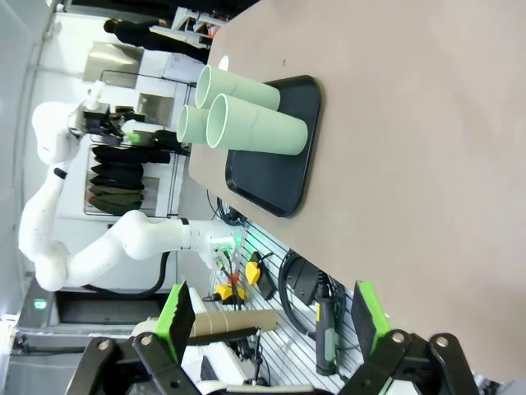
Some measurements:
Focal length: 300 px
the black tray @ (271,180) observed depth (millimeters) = 605
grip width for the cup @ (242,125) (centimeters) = 7.3
